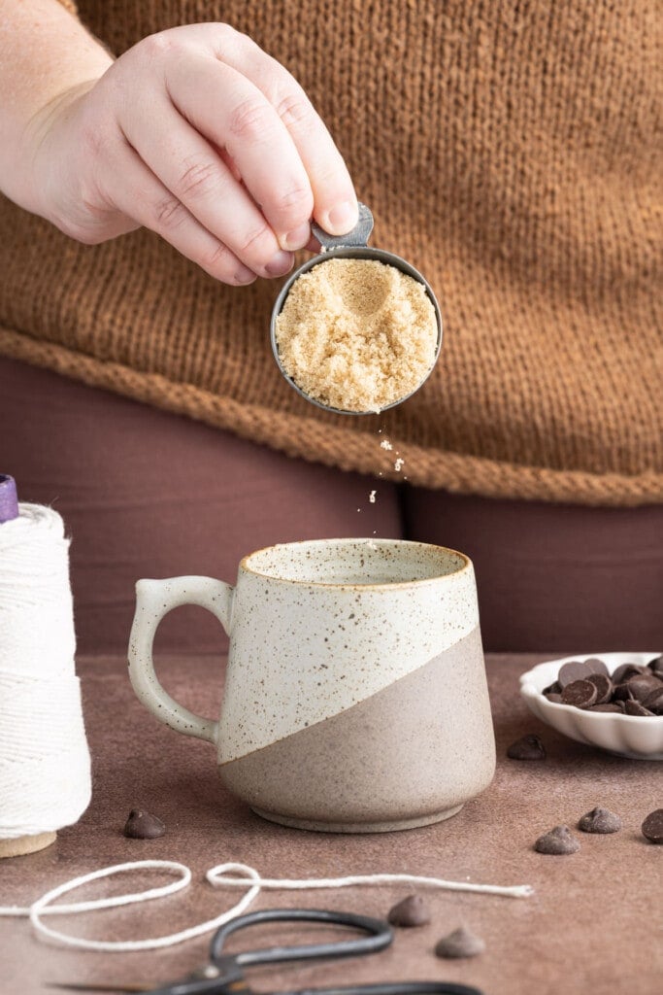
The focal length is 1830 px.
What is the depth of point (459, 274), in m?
0.870
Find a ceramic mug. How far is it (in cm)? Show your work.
Position in the image: (338, 682)
Opposite edges: (138, 608), (493, 739)
Size in the image = √((493 - 138)² + (739 - 608)²) = 378 px
Physical size ≈ 12.5 cm
Distance = focal length · physical size / size in the image = 1830 · 12.5 / 378 = 60.5 cm
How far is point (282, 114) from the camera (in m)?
0.645
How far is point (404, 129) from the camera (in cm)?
84.1
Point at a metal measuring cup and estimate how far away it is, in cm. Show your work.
Position in the image: (352, 251)
Opposite edges: (346, 414), (360, 203)
Size in the image = √((360 - 346)² + (414 - 203)²) = 211 px
Physical size ≈ 7.7 cm
Distance = focal length · physical size / size in the image = 1830 · 7.7 / 211 = 66.8 cm
